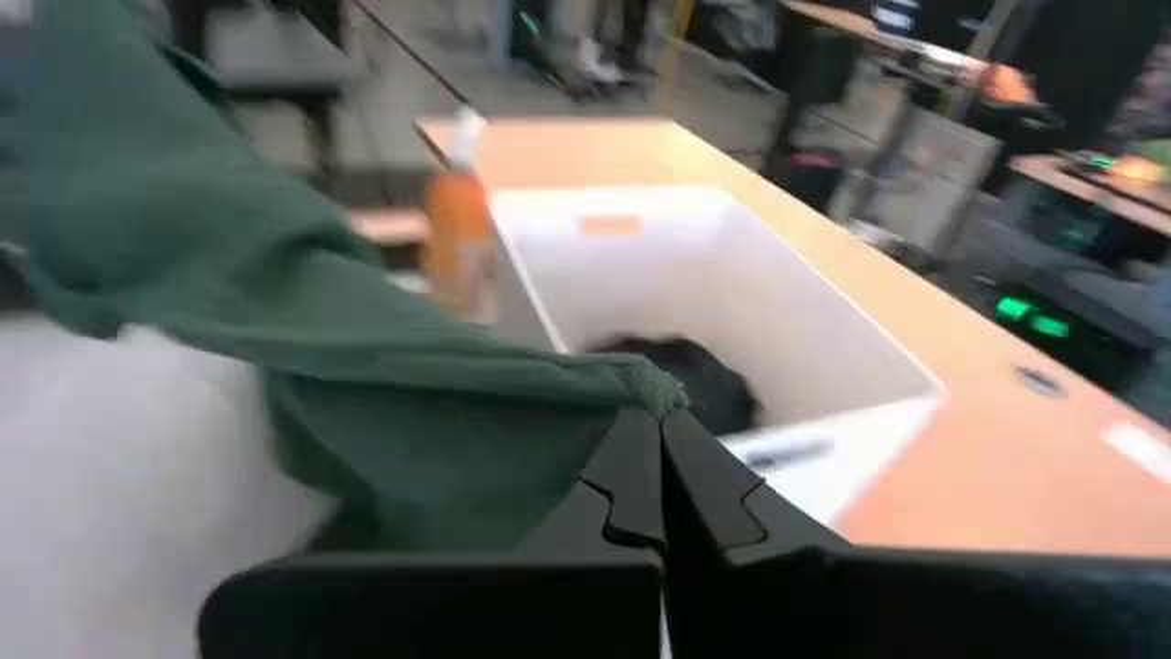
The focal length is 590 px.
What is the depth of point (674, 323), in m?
0.79
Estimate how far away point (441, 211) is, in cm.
76.3
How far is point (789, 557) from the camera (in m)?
0.06
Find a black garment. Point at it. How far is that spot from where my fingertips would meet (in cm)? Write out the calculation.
Where the fingertips would meet: at (644, 433), depth: about 10.9 cm
Black garment: at (721, 403), depth: about 66.1 cm
Ahead = object depth - fingertip depth = 66.1 - 10.9 = 55.2 cm
Right of the fingertips: about 14.0 cm
Down from the fingertips: about 6.1 cm
Total distance = sqrt(ahead^2 + right^2 + down^2) = sqrt(55.2^2 + 14.0^2 + 6.1^2) = 57.3 cm
